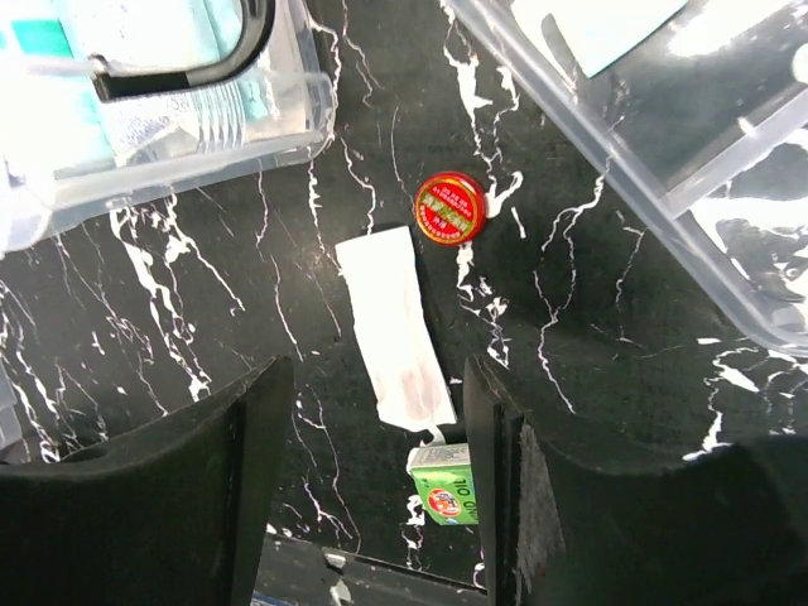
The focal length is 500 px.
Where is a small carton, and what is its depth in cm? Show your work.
Position in the image: (438, 470)
Opposite edges: (436, 446), (447, 524)
Size in the image = √((447 - 436)² + (524 - 446)²) = 79 px
Actual size ≈ 3.4 cm
Distance = focal length × actual size / size in the image = 500 × 3.4 / 79 = 21.5 cm
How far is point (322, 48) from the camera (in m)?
0.178
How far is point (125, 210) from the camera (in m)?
0.253
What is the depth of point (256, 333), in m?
0.249
